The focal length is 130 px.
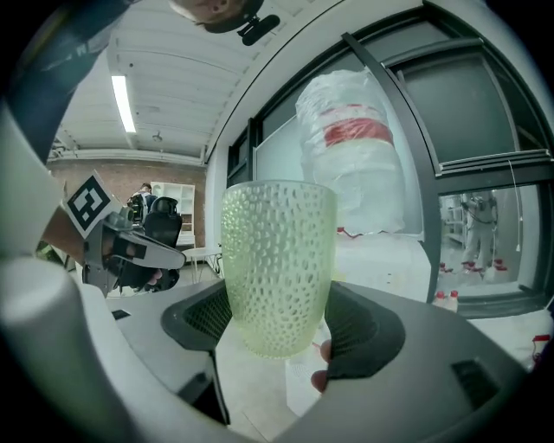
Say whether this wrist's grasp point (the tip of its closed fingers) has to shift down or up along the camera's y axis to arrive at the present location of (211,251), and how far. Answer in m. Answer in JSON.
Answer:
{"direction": "down", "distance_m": 0.310}

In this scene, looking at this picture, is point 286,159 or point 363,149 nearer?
point 363,149

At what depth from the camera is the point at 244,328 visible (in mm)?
68

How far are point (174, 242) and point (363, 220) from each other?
1552mm

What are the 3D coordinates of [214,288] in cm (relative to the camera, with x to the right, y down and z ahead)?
(-3.8, 4.2, 6.6)

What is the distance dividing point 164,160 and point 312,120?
3.59 meters

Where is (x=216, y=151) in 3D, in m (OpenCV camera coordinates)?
(-1.262, -1.324, 2.346)

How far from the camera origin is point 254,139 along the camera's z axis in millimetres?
1783

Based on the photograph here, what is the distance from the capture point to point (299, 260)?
6.0 cm

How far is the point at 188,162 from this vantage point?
8.695 ft

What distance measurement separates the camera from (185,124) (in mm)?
1864

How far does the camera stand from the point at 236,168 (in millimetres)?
2076

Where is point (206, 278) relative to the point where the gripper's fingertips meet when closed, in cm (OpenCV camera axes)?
(-132.0, 107.1, 197.4)

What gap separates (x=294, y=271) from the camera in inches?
2.37

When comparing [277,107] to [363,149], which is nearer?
[363,149]

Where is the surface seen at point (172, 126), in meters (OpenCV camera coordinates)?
(-2.070, -1.759, 1.809)

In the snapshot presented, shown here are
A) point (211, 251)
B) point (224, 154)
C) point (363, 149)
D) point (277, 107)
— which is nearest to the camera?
point (363, 149)

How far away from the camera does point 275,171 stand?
4.614 feet

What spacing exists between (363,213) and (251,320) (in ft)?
0.76

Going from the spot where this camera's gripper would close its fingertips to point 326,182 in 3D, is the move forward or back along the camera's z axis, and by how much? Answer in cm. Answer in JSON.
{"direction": "forward", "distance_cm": 15.2}

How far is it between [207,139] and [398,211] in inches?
134.71

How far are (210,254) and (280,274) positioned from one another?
126.4 centimetres

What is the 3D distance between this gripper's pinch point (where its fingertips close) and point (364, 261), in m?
0.16

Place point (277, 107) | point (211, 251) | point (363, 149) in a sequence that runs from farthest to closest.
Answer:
point (277, 107)
point (211, 251)
point (363, 149)

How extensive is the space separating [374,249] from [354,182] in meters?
0.13

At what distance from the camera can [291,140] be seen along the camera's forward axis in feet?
3.96

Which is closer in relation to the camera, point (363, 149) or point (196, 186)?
point (363, 149)
